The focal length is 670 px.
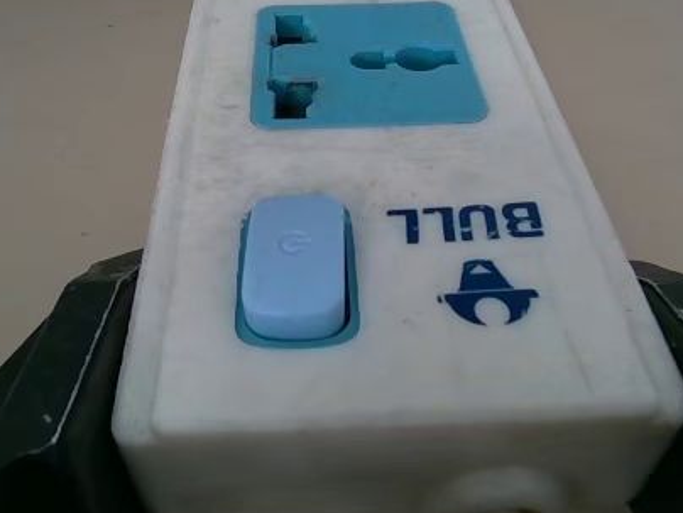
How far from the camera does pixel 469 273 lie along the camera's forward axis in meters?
0.071

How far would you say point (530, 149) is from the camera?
83mm

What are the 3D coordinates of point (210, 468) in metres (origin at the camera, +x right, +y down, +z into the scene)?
(-0.012, 0.020, 0.064)

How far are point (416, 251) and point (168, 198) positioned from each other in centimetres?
3.0

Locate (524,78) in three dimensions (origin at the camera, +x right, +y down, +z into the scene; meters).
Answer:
(0.026, -0.025, 0.094)

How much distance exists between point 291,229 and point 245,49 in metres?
0.041

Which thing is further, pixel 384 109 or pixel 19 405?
pixel 384 109

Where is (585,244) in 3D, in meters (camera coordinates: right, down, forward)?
(0.026, -0.001, 0.073)

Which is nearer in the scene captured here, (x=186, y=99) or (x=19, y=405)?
(x=19, y=405)

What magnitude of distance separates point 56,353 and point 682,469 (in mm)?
63

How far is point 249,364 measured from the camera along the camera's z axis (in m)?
0.064

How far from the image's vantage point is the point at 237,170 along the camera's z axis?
3.19 inches

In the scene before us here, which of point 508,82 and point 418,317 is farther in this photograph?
point 508,82

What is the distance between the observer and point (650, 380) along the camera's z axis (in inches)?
2.55

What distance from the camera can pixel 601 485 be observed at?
7.1cm

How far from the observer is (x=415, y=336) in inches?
2.61

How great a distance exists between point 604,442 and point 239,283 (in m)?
0.039

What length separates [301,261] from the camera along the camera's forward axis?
0.068 metres

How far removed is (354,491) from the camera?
0.068 metres

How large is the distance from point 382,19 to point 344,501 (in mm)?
72
